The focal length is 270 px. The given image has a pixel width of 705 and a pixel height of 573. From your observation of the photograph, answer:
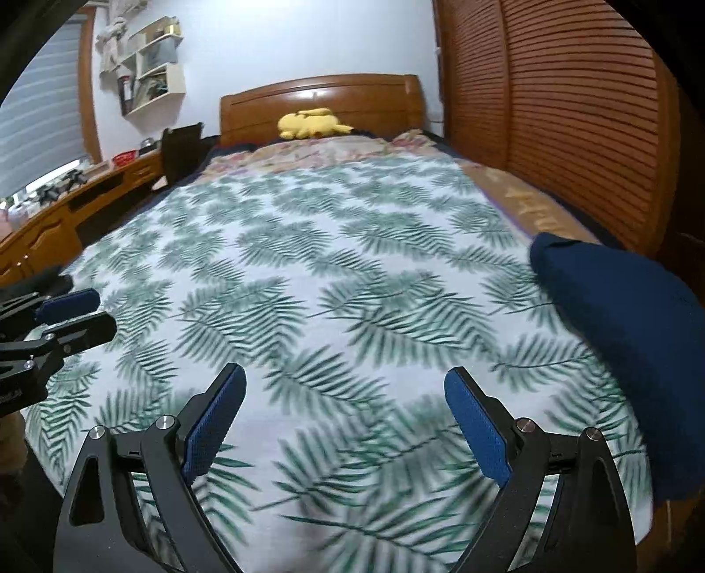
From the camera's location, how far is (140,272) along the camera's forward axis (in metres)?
0.427

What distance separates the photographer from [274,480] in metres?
0.142

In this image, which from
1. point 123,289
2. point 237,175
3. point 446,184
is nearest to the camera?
point 123,289

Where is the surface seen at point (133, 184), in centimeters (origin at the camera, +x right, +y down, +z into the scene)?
(-138.3, -70.5, 126.5)

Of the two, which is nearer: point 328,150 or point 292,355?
point 292,355

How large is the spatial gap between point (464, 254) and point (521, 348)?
19.4 cm

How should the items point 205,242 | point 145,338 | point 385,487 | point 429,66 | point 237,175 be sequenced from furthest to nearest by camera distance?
point 429,66 > point 237,175 > point 205,242 > point 145,338 > point 385,487

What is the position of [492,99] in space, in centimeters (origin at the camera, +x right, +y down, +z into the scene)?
(61.1, -79.1, 78.2)

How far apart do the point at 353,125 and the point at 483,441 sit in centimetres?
190.9

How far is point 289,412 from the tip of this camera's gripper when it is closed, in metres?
0.094

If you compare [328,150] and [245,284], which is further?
[328,150]

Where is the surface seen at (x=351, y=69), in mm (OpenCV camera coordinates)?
(51, -1589, 1460)

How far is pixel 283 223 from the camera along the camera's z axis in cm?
53.3

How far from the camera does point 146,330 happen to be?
0.289 meters

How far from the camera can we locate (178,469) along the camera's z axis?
48mm

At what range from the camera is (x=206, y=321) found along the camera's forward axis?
297 millimetres

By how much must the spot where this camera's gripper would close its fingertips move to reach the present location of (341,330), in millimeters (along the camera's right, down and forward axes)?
(-5, 2, 140)

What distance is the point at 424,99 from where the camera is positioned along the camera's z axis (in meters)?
1.571

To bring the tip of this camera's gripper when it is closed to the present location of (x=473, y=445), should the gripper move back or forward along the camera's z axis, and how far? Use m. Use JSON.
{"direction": "back", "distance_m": 0.053}

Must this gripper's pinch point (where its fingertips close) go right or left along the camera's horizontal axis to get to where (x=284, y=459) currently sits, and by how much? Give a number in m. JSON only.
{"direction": "left", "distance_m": 0.042}

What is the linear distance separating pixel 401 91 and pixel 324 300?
188.2 centimetres

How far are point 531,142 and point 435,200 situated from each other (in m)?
0.510

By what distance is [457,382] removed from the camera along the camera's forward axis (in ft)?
0.326

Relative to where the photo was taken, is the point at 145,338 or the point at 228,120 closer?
the point at 145,338

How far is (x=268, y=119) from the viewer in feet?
5.169

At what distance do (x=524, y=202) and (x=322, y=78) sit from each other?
1.751 m

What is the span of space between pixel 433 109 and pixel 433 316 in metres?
2.000
